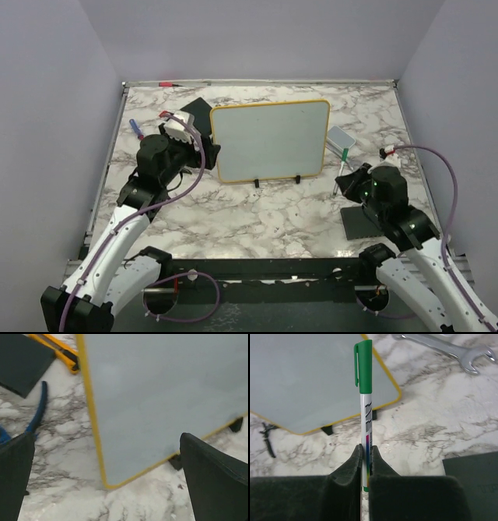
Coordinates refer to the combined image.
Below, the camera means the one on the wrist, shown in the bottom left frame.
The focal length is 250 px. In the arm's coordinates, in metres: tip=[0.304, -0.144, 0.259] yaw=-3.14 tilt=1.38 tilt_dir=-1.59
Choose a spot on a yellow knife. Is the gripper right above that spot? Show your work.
Yellow knife: at (55, 348)
Spot straight below the gripper: (88, 500)
Gap right in the picture ≈ -0.078 m
Gap up in the picture ≈ 0.256 m
Picture right, in the arm's axes = (cos(yaw), sin(yaw)) = (cos(-3.14), sin(-3.14)) = (-1.000, -0.002)
Picture up, in the arm's axes = (-sin(yaw), cos(yaw)) = (0.002, -1.000)
Move = gap right × picture right + gap up × picture up = -0.078 × (-1.000, -0.002) + 0.256 × (0.002, -1.000) = (0.079, -0.256) m
Target = tip + move = (0.304, -0.144) + (0.079, -0.256) = (0.383, -0.400) m
Length of the move = √(0.079² + (-0.256)²) = 0.268 m
Lined up (within 0.02 m)? 0.268 ≥ 0.02, so no
